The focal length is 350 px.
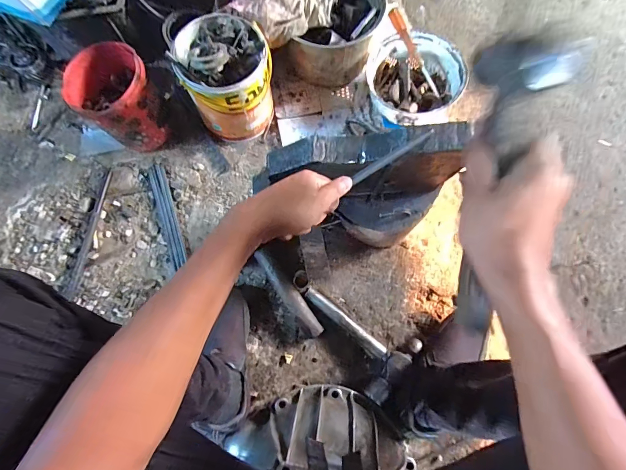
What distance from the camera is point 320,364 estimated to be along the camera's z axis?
68.5cm

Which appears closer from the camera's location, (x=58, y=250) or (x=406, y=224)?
(x=406, y=224)

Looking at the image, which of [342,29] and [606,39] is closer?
[342,29]

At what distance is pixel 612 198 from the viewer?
0.79 metres

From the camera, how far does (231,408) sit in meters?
0.58

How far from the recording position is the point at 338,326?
2.274 ft

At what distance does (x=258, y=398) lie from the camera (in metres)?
0.67

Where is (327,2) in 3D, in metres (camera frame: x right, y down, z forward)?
(0.033, -0.524, 0.785)

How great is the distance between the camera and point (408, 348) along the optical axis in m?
0.66

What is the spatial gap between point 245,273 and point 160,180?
0.29m

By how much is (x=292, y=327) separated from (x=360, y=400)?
0.18 metres

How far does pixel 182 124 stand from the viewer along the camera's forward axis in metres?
0.82

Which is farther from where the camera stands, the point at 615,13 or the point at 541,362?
the point at 615,13

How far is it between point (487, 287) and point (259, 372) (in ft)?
1.72

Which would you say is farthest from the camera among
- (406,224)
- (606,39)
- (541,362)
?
(606,39)

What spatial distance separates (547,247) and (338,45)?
2.115 feet

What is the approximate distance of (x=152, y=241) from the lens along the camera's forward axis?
0.75m

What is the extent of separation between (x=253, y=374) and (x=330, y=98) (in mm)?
649

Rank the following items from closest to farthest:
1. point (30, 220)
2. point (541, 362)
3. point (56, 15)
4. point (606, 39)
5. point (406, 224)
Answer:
point (541, 362)
point (406, 224)
point (56, 15)
point (30, 220)
point (606, 39)

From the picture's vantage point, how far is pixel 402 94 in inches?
31.29

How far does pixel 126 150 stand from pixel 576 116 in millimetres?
1084

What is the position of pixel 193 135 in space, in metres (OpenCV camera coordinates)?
(-0.281, -0.234, 0.824)

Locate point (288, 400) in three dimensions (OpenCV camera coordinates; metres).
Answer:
(-0.045, 0.299, 0.629)
